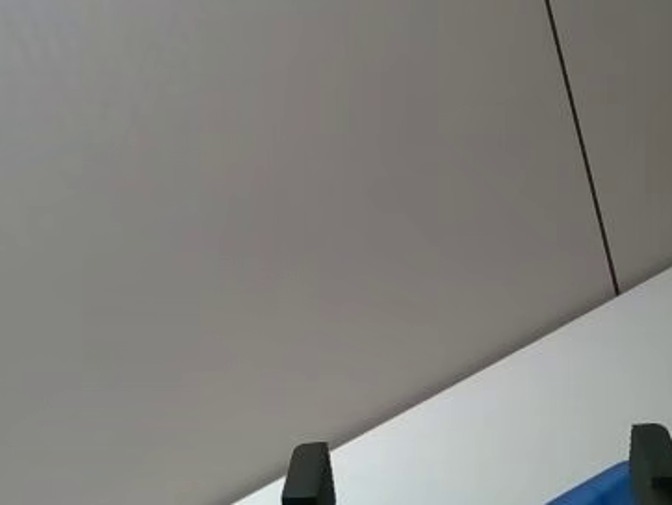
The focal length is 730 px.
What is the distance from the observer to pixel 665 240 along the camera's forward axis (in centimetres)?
63.6

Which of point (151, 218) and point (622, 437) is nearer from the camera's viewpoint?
point (622, 437)

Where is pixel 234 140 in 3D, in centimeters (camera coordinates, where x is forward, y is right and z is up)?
(51.0, -6.8, 7.7)

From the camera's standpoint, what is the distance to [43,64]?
18.40 inches

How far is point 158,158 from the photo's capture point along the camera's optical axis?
0.498m

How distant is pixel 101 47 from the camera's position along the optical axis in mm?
475

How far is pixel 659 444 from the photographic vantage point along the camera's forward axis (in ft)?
0.540

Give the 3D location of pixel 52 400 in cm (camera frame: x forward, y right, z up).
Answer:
(50.4, -17.9, -9.4)

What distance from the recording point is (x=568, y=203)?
0.598m

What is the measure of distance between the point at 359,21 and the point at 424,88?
0.227ft

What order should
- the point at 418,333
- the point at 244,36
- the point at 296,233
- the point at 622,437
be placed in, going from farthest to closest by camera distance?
the point at 418,333 > the point at 296,233 > the point at 244,36 > the point at 622,437

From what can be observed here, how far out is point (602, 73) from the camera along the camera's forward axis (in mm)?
581

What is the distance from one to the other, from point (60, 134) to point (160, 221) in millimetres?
81

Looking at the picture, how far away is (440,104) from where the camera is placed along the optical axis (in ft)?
1.795

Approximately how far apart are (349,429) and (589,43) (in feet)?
1.199

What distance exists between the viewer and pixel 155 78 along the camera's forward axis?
0.487 meters

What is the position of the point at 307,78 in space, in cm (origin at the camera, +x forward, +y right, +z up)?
(51.5, -1.9, 12.2)

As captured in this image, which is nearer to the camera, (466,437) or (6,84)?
(6,84)

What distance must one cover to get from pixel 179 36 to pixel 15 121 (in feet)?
0.364

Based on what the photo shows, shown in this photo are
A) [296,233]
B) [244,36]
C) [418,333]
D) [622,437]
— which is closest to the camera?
[622,437]

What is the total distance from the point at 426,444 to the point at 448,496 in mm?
62

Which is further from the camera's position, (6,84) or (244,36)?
(244,36)

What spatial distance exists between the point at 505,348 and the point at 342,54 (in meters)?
0.276
